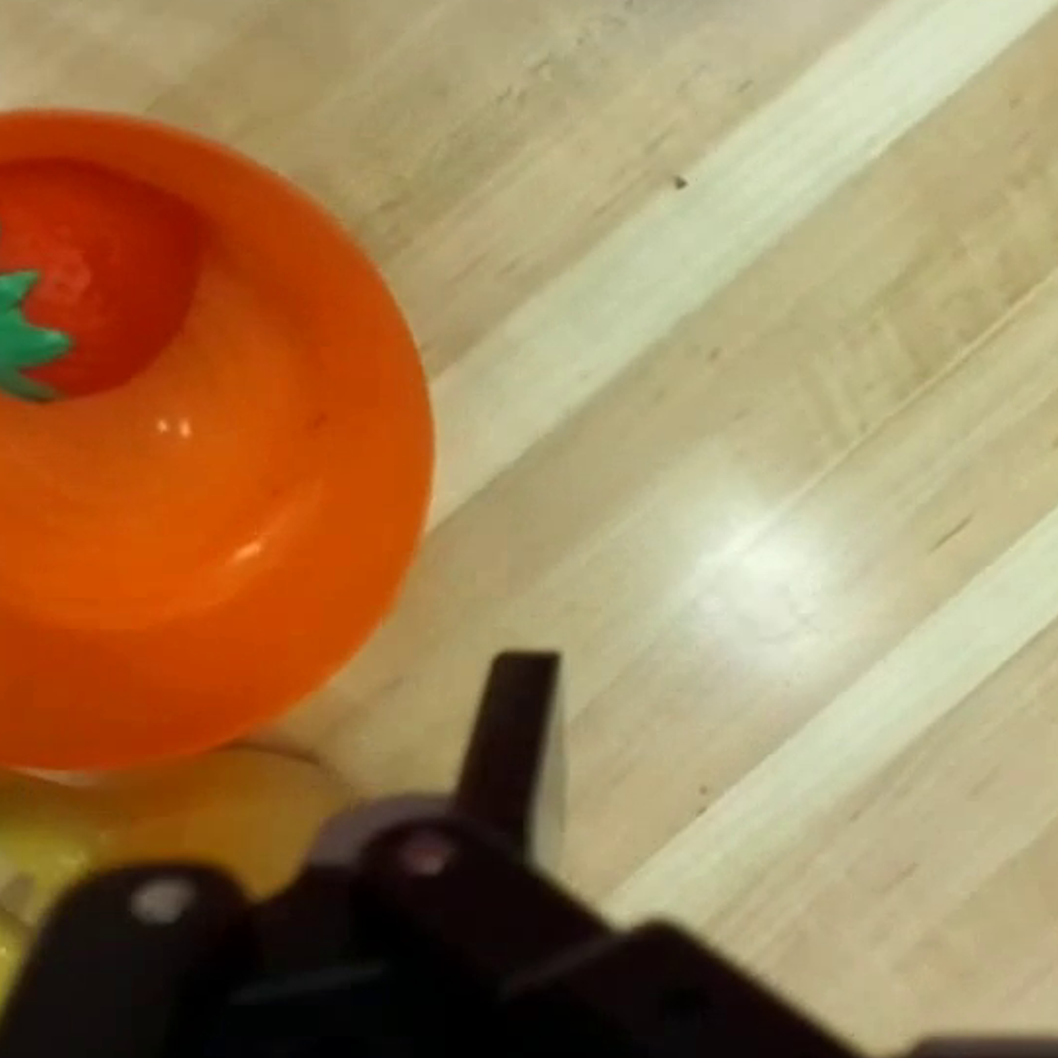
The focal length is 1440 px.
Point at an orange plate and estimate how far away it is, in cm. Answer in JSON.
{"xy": [81, 573], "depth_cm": 29.4}
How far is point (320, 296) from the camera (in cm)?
27.2
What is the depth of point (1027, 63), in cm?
33.3
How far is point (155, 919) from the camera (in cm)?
10.2
